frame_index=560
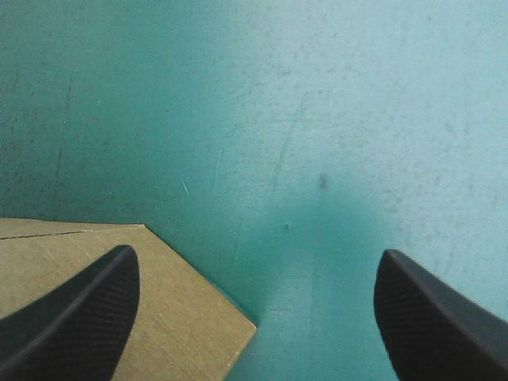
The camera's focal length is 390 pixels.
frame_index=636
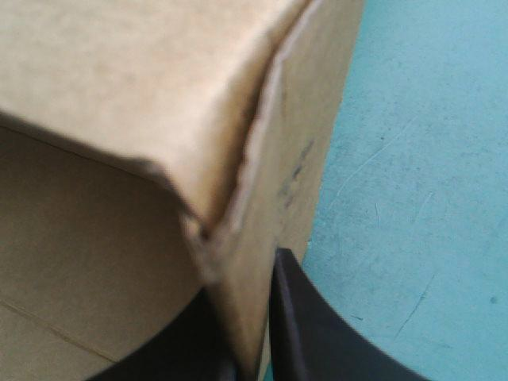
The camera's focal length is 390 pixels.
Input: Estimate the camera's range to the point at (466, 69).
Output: about 29.5cm
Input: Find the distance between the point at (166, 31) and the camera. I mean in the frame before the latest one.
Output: about 27.7cm
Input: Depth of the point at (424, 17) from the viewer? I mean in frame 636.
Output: about 32.3cm
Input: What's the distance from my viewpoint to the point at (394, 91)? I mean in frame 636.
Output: about 29.0cm
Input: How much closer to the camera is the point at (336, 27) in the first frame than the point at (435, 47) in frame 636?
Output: 5.3cm
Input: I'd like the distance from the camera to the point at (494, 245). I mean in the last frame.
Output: about 23.2cm
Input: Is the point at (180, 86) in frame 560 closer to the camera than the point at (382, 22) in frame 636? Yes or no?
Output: yes
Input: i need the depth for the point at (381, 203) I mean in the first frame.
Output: about 24.5cm
